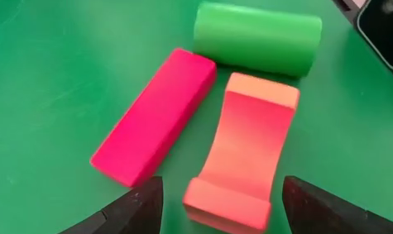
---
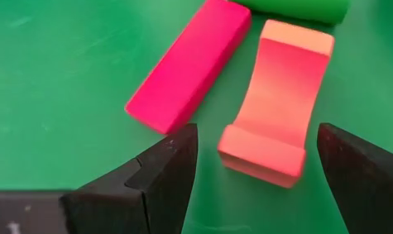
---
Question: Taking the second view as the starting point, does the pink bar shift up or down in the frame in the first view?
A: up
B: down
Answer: B

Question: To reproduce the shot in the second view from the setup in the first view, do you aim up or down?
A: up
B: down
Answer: B

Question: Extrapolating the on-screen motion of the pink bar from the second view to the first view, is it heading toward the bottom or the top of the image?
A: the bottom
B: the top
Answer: A

